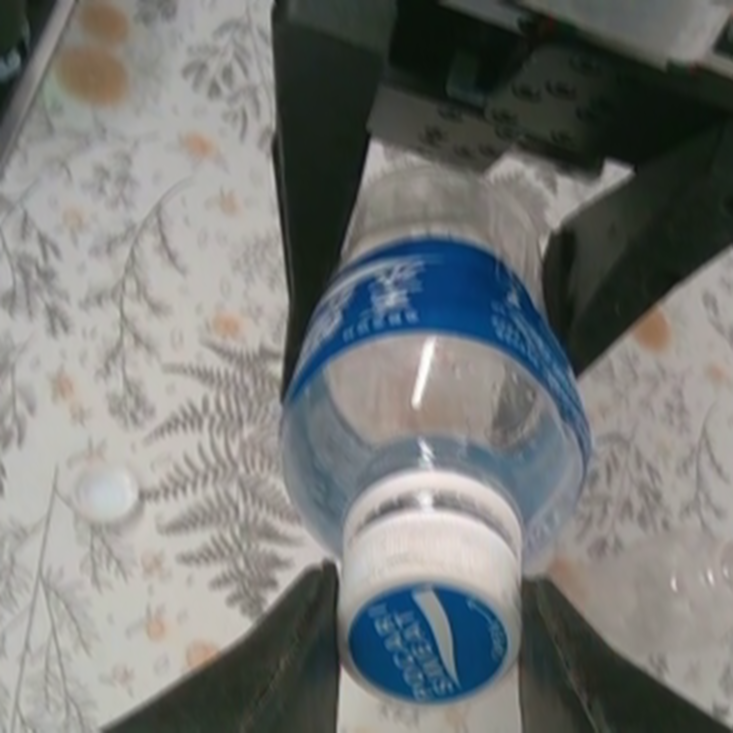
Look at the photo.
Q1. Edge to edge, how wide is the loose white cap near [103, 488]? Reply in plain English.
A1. The width across the loose white cap near [103, 488] works out to 0.030 metres.

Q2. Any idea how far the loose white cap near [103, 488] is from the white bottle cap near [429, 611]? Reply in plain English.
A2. The 3D distance between the loose white cap near [103, 488] and the white bottle cap near [429, 611] comes to 0.349 metres.

